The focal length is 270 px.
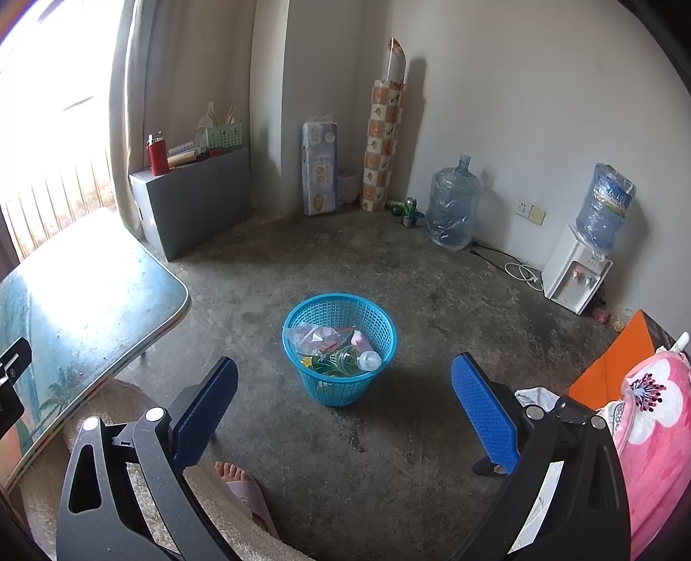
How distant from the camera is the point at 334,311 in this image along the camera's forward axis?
0.688 m

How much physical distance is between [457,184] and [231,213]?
113.5cm

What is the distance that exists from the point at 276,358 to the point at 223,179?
88.9cm

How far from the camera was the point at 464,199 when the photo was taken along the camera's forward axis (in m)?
1.161

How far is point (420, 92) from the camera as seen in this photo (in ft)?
3.809

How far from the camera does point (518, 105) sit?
0.889 m

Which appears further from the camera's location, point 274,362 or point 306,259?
point 306,259

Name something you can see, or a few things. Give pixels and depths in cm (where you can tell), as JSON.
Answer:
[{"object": "grey cabinet", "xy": [194, 199], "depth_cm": 102.5}, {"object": "pink blanket", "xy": [652, 427]}, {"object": "blue mesh trash basket", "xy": [340, 345]}]

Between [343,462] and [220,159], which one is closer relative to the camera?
[343,462]

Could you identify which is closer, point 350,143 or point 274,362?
point 274,362

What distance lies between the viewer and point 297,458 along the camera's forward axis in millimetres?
532

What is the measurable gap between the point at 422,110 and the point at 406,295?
1070 millimetres

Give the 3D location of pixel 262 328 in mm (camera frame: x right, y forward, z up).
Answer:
(-261, 833, -137)

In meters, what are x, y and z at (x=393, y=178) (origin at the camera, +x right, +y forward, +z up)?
(0.315, 1.555, 0.675)

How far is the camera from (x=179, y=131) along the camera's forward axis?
39.22 inches

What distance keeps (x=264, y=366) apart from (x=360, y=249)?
2.339 feet

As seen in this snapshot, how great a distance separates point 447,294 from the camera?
1029mm

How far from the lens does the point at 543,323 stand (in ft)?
3.031
